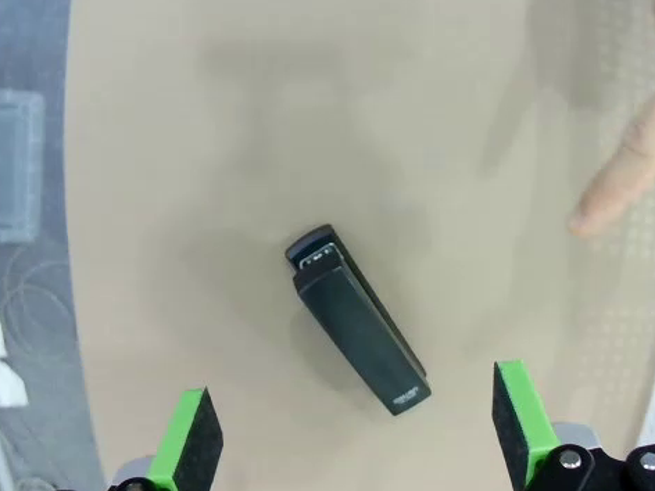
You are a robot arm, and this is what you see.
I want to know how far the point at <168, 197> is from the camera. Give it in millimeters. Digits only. 294
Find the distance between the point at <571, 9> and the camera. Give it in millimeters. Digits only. 279
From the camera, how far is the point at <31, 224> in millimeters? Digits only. 1141
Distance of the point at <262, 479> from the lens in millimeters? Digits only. 338
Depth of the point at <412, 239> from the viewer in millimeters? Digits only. 305
